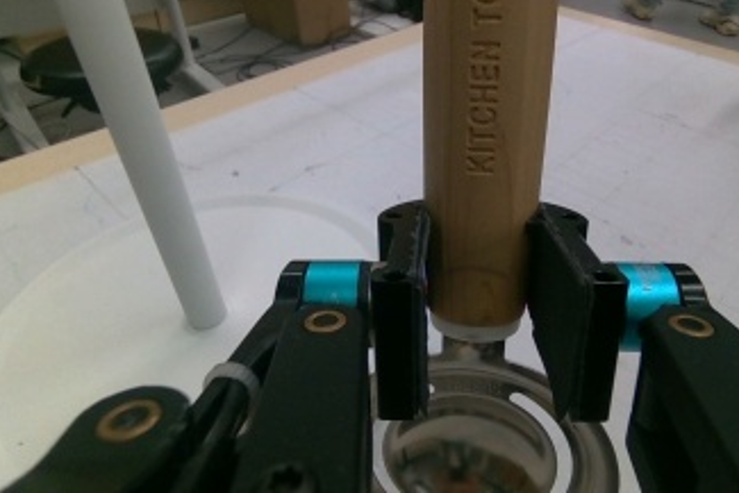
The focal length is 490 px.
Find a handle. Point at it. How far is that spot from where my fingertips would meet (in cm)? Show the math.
Where the fingertips would meet: pixel (475, 248), depth ≈ 11.2 cm
Handle: pixel (483, 119), depth ≈ 9.0 cm
Forward = object depth − fingertip depth = 9.0 − 11.2 = -2.2 cm
Right of the fingertips ≈ -0.1 cm
Down from the fingertips ≈ -2.5 cm
Total distance = √(forward² + right² + down²) = √((-2.2)² + (-0.1)² + (-2.5)²) = 3.3 cm
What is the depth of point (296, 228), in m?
0.303
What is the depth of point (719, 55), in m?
0.626
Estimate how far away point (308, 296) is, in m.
0.081
